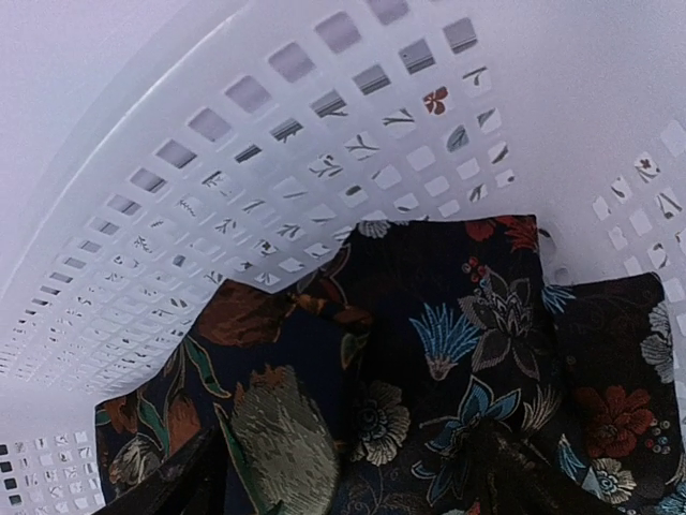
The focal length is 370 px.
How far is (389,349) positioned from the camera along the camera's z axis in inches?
3.83

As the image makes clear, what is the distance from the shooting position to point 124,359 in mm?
146

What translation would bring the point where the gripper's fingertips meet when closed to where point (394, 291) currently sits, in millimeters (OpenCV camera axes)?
(13, -42, 8)

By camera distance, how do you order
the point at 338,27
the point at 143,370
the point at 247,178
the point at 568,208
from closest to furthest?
the point at 338,27 < the point at 247,178 < the point at 568,208 < the point at 143,370

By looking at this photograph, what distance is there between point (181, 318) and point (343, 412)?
2.97 inches

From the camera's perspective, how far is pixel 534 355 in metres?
0.088

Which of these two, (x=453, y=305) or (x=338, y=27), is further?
(x=453, y=305)

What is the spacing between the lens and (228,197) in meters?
0.087

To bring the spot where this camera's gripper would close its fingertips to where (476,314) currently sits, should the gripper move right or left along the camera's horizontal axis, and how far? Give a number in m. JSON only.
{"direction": "right", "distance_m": 0.035}

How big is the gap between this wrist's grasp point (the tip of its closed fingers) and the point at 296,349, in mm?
31

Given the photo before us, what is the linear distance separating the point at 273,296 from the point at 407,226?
0.045m

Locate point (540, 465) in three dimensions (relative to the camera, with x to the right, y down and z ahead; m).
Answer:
(0.043, 0.046, 0.064)

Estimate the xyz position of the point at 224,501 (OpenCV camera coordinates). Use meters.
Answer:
(-0.038, 0.077, 0.092)

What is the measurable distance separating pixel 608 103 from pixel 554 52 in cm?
1.9

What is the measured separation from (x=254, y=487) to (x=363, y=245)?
7.9 centimetres

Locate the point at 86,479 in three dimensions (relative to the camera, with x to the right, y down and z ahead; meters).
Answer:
(-0.156, 0.135, 0.154)

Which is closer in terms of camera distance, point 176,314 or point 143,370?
point 176,314

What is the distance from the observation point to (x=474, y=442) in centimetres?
8.6

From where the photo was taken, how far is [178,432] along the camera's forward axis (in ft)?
0.367

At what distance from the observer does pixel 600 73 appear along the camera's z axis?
0.061m

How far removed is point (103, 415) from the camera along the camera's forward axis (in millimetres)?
161

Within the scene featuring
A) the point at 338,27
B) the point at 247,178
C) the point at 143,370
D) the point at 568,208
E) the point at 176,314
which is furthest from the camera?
the point at 143,370

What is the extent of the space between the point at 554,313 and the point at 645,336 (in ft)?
0.090

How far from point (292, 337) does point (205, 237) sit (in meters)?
0.037

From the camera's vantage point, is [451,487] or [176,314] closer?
[451,487]

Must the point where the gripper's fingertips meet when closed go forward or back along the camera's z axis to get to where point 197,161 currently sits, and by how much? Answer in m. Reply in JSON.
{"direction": "back", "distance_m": 0.019}

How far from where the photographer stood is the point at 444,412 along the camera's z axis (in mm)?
88
